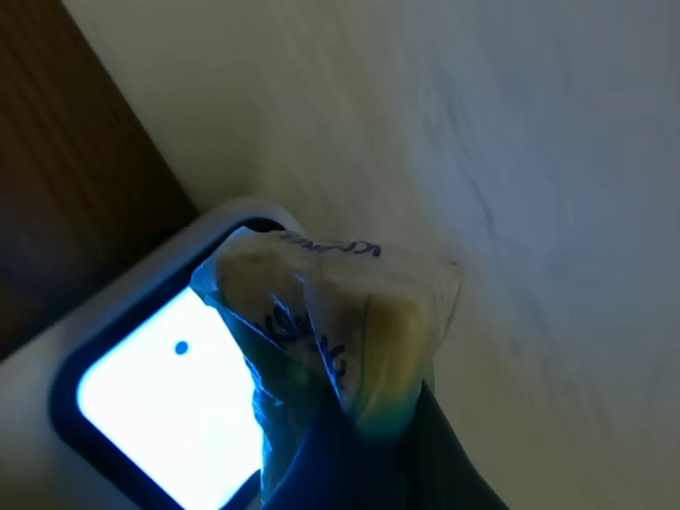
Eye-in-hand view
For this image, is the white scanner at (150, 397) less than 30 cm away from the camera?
Yes.

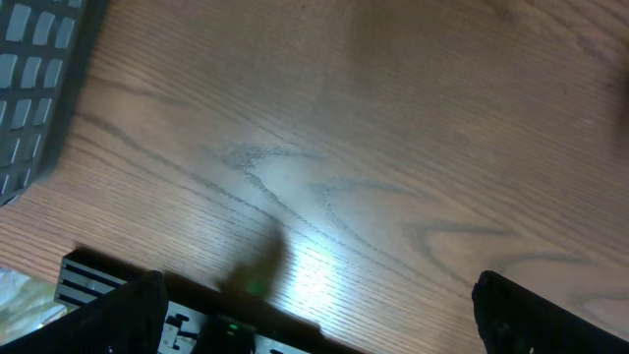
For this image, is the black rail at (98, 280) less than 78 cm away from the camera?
Yes.

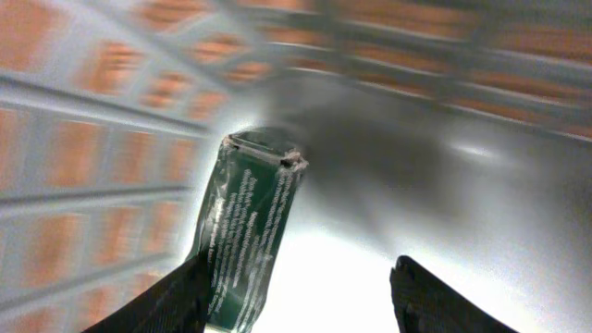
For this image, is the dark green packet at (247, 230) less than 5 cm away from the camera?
No.

